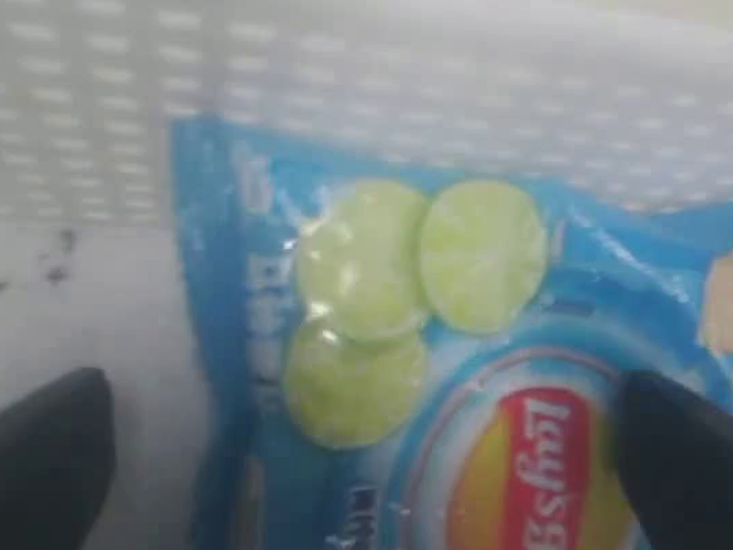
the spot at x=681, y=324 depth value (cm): 12.2
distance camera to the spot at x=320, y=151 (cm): 10.9
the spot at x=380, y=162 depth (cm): 11.3
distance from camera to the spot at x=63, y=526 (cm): 10.4
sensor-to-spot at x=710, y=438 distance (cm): 9.5
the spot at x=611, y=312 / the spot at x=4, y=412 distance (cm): 9.9
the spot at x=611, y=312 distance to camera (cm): 12.1
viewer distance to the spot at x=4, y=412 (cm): 9.7
